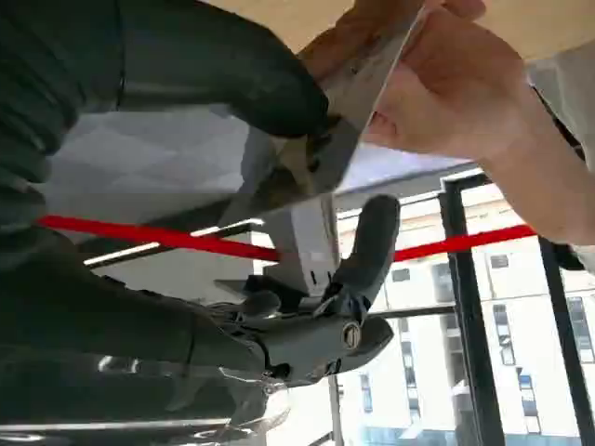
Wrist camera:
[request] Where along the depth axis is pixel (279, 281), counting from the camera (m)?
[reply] The depth is 1.29 m.
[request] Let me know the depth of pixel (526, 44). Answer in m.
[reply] It's roughly 0.47 m from the lens.
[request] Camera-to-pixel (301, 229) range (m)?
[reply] Maybe 1.33 m.
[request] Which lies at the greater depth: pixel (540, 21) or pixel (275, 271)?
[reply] Pixel (275, 271) is the more distant one.
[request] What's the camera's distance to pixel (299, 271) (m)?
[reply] Looks like 1.25 m.
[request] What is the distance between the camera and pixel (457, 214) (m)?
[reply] The camera is 3.35 m from pixel (457, 214).
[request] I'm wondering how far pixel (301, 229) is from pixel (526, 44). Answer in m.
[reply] Around 0.93 m.
